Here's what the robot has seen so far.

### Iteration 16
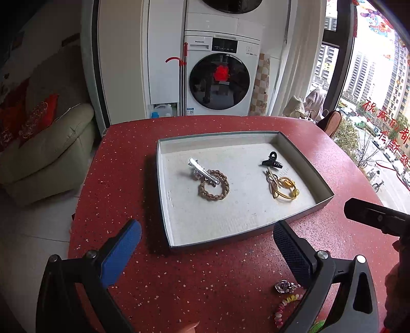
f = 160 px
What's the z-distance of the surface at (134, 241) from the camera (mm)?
95

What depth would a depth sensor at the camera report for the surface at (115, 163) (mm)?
295

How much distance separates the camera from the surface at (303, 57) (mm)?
767


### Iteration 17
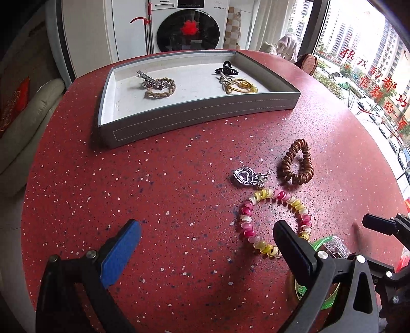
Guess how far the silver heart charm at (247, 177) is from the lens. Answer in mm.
146

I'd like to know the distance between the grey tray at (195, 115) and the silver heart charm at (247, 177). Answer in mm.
90

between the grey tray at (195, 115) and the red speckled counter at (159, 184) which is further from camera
grey tray


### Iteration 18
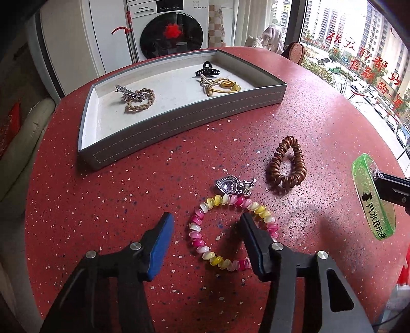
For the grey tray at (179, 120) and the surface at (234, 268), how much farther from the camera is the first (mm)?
56

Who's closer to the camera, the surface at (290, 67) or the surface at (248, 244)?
surface at (248, 244)

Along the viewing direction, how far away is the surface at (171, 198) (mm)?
138

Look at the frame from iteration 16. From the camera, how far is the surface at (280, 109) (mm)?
1185


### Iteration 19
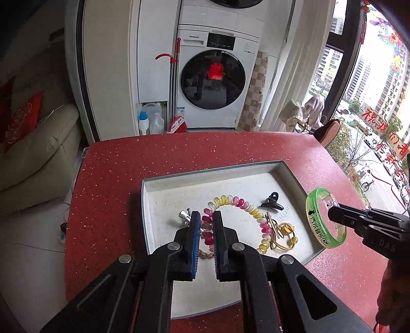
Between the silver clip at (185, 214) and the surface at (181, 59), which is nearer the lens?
silver clip at (185, 214)

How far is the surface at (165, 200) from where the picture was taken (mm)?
262

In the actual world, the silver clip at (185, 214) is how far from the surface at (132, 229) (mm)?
91

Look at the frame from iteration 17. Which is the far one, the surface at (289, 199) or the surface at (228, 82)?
surface at (228, 82)

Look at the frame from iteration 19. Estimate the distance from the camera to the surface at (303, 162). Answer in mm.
392


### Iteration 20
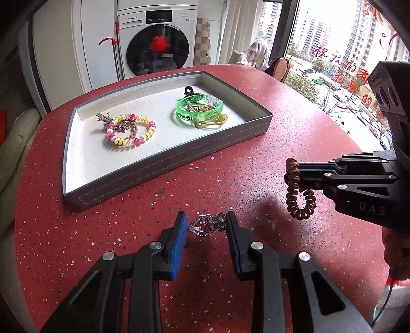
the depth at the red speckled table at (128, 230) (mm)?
136

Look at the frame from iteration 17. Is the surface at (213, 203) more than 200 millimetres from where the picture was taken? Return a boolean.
false

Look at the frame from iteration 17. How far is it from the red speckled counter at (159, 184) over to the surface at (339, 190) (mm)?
220


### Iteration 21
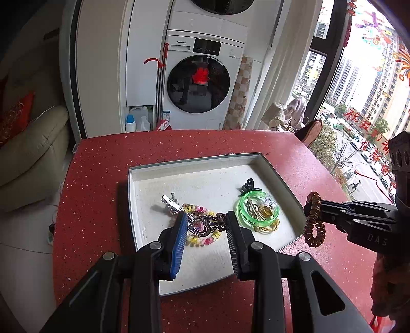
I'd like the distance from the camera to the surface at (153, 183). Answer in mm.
284

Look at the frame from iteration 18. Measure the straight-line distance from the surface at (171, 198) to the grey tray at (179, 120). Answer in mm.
83

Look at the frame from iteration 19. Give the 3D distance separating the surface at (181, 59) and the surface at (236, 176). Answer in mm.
965

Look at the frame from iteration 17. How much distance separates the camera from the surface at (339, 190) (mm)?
153

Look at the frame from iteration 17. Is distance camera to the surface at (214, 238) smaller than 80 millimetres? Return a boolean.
false

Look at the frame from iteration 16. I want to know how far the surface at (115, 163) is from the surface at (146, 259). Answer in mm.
213

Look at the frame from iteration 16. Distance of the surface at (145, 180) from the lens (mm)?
269

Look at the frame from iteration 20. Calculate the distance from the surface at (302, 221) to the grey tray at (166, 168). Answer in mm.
169

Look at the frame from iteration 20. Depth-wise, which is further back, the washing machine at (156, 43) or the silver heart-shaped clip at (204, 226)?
washing machine

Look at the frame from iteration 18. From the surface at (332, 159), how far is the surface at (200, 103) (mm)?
186

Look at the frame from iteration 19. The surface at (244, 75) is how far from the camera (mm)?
1023

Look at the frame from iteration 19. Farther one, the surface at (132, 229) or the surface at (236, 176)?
surface at (236, 176)

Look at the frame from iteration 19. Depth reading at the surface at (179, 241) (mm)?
90

